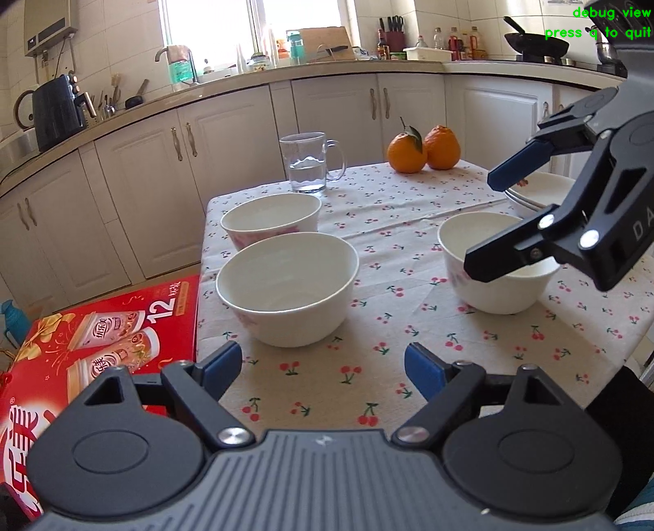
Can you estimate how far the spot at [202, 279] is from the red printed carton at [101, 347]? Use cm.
15.5
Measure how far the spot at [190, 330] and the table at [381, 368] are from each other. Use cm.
20.1
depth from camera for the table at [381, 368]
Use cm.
20.1
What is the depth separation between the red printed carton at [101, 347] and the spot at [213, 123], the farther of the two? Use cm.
73.9
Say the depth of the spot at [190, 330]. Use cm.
29.4
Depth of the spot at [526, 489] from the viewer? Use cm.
3.5
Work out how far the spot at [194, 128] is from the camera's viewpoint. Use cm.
100.3
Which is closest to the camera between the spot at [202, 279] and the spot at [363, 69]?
spot at [202, 279]
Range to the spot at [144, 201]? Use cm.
107.5
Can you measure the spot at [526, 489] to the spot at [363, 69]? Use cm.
134.3
